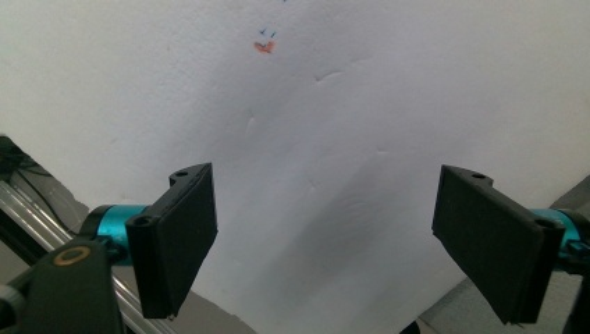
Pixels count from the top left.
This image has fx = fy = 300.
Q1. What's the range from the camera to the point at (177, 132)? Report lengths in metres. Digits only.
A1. 0.146

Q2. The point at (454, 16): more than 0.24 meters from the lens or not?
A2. No

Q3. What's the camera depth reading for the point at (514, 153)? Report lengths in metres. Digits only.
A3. 0.127

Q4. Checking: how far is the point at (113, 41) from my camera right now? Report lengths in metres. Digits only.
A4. 0.143

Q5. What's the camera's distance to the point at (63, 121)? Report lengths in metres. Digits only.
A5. 0.155

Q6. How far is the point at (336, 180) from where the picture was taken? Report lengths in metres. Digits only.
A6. 0.140

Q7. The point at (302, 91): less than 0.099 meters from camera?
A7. No

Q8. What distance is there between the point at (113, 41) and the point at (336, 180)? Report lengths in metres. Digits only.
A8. 0.125

